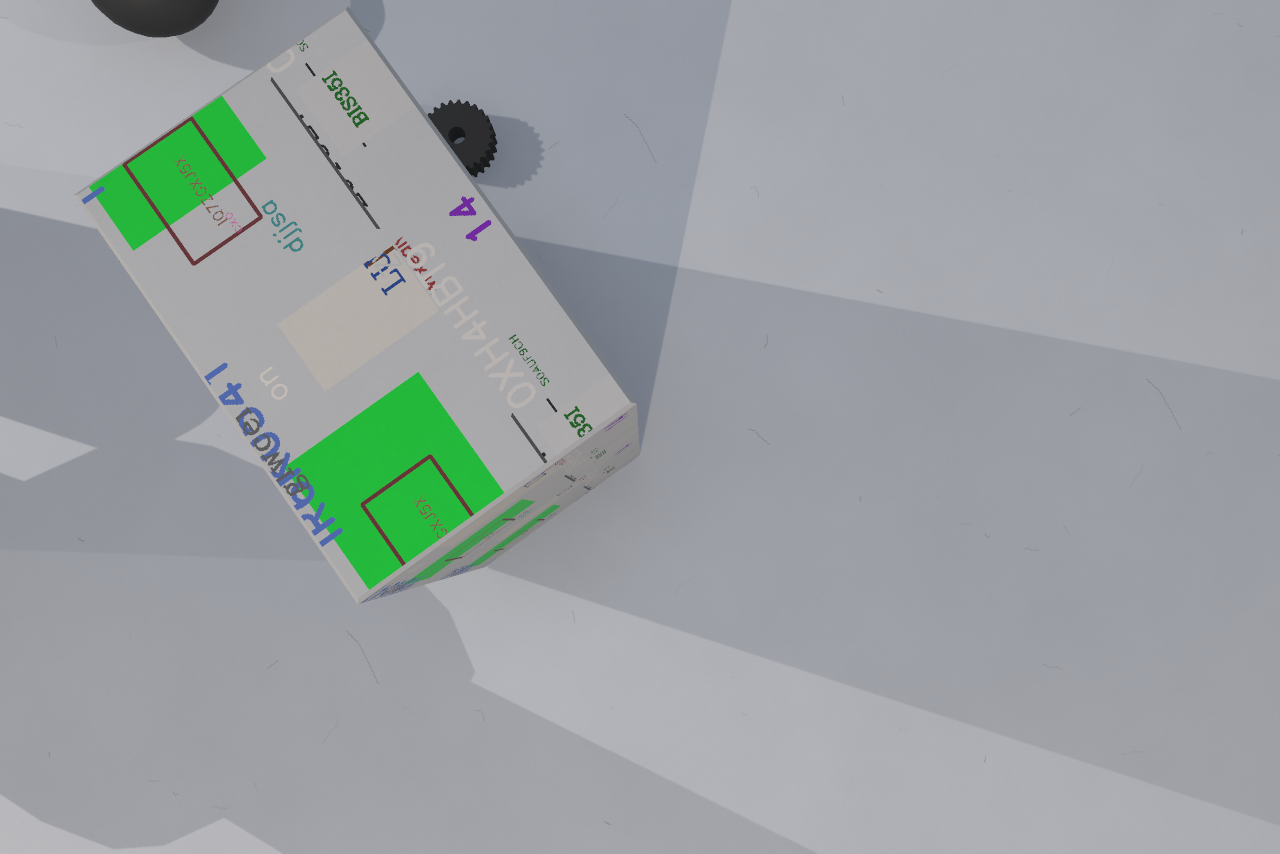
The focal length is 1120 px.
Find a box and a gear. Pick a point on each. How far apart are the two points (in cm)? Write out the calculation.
Box: at (365, 316), depth ≈ 20.1 cm
Gear: at (469, 129), depth ≈ 35.6 cm
Offset in the image plane ≈ 7.5 cm
Depth offset = 35.6 - 20.1 = 15.5 cm
Total distance = sqrt(offset in the image plane^2 + depth offset^2) = sqrt(7.5^2 + 15.5^2) = 17.2 cm
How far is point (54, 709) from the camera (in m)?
0.35
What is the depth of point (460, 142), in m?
0.37
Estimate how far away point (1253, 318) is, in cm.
36.1
